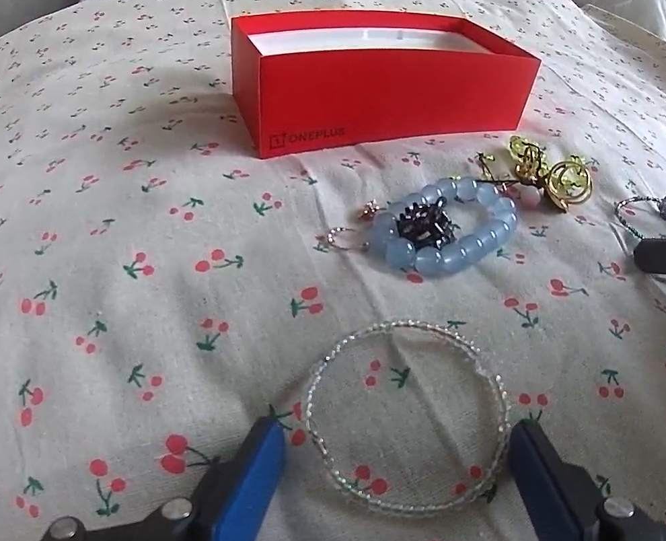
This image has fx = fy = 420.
### How far back from the lens is the open red box at (x=385, y=83)?
roughly 20 centimeters

### Is point (x=128, y=87) more remote from the camera than point (x=564, y=57)?
no

### Find the depth of point (x=305, y=509).
roughly 9 centimeters

### Tell me the distance from the viewpoint to point (x=647, y=44).
roughly 46 centimeters

### Tell me if point (x=246, y=401) is nearer to the camera than 20 centimeters.
yes

### What is the Euclidean distance between the open red box at (x=385, y=83) and point (x=298, y=8)?
roughly 27 centimeters

